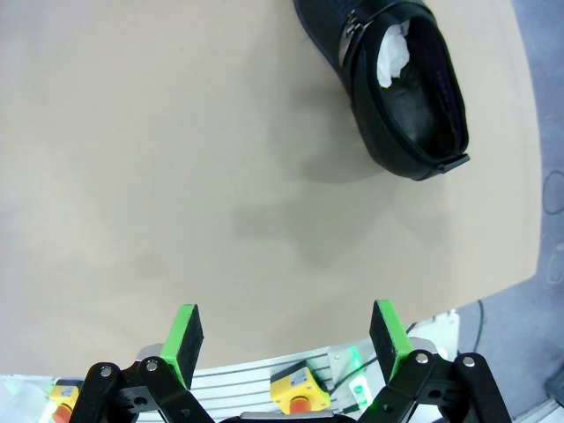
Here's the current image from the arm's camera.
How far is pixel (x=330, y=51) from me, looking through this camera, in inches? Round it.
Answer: 9 inches
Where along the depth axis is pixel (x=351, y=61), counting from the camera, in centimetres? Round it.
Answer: 20 centimetres
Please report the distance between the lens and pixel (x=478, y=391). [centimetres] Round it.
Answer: 7 centimetres
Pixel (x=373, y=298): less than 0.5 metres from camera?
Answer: yep
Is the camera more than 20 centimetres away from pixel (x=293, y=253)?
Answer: yep
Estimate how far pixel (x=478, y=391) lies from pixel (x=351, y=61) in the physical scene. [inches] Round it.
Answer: 8 inches
